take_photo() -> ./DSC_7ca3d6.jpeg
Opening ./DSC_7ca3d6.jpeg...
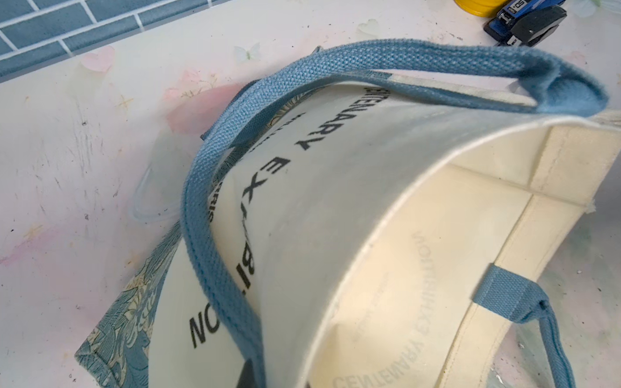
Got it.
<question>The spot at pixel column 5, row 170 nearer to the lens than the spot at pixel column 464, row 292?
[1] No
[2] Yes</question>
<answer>1</answer>
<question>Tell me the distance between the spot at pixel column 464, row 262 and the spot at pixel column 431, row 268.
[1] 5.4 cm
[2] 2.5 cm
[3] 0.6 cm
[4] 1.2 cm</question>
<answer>2</answer>
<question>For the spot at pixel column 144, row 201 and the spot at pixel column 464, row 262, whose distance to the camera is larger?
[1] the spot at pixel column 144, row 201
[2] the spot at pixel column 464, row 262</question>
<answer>1</answer>
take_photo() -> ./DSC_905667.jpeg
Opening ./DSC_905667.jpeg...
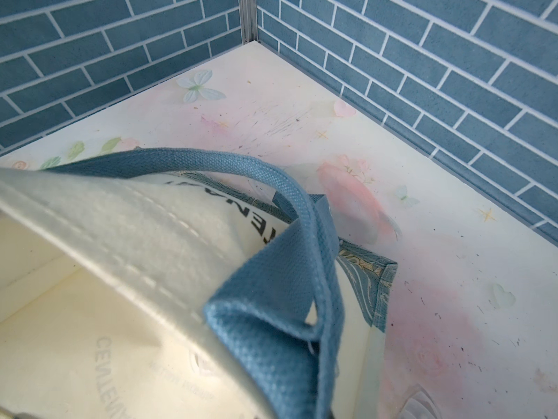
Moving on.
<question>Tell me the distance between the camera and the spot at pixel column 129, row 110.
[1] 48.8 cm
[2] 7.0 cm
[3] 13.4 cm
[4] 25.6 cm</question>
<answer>1</answer>
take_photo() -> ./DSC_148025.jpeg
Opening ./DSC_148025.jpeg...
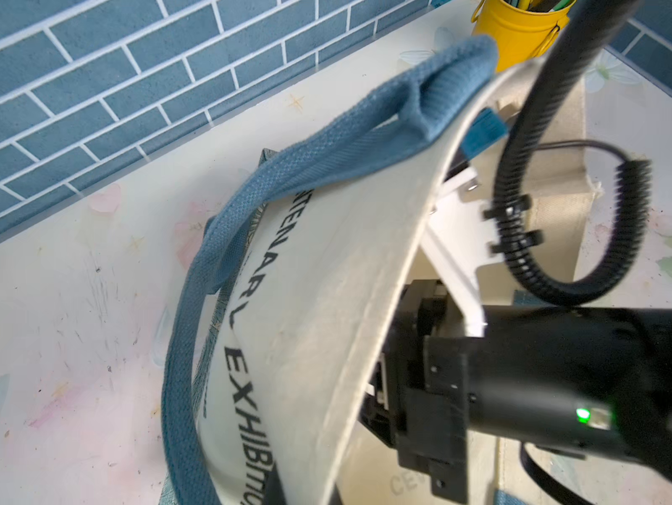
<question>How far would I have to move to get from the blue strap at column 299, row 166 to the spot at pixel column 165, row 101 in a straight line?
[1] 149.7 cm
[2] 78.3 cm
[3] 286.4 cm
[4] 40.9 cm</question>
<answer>4</answer>
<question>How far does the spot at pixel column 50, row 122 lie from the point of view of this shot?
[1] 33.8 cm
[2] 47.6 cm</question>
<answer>1</answer>
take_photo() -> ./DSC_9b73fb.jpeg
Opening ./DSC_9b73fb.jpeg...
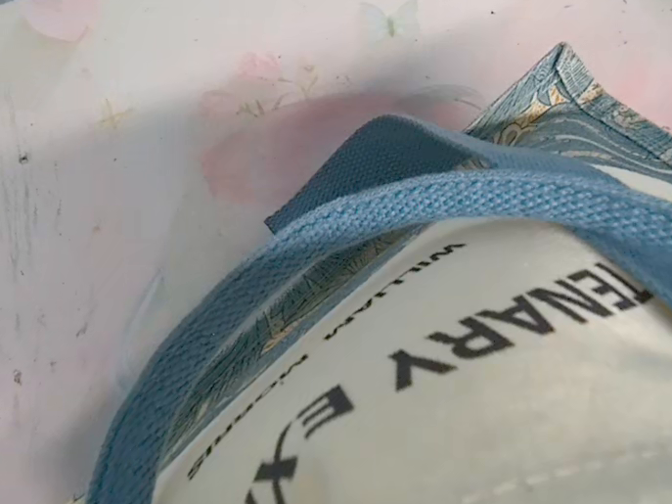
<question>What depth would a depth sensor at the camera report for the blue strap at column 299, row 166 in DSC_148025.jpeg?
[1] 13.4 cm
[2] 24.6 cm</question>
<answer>1</answer>
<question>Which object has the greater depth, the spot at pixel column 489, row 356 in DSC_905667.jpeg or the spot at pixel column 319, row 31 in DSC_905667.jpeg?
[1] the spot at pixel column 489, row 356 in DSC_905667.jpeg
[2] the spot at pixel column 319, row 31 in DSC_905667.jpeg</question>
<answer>2</answer>
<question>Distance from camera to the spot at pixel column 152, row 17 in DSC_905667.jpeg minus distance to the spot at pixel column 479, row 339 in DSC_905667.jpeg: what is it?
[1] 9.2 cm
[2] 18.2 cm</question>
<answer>2</answer>
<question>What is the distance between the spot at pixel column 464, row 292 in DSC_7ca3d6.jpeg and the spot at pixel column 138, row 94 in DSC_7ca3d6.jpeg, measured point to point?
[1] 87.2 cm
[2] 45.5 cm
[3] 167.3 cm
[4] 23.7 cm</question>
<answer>2</answer>
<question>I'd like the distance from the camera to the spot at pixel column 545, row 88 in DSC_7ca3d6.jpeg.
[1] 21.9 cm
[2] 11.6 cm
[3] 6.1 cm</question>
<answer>2</answer>
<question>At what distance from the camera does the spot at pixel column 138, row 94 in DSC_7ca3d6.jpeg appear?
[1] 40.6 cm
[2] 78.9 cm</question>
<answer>1</answer>
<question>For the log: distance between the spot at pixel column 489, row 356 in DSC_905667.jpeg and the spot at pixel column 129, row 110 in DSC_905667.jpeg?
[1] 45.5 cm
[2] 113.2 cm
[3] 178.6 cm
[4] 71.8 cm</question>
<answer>4</answer>
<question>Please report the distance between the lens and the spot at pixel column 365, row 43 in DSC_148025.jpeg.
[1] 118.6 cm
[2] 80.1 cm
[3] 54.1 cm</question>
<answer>3</answer>
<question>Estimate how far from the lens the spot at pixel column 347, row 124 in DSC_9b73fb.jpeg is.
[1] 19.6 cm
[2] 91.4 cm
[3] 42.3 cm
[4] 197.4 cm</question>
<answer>3</answer>
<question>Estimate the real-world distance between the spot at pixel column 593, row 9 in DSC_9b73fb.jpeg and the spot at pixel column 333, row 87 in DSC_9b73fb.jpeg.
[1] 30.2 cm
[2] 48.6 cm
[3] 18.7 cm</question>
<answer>3</answer>
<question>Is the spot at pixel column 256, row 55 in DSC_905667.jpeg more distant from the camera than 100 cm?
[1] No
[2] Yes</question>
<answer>1</answer>
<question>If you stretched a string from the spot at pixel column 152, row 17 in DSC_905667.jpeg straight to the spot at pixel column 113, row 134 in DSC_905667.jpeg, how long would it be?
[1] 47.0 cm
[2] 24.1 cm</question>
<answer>2</answer>
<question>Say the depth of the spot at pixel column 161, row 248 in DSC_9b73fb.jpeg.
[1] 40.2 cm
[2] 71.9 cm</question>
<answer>1</answer>
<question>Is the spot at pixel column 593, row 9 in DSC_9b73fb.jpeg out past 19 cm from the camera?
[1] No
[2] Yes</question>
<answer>2</answer>
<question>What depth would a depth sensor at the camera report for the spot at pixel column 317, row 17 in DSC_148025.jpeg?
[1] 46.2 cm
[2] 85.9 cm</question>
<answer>1</answer>
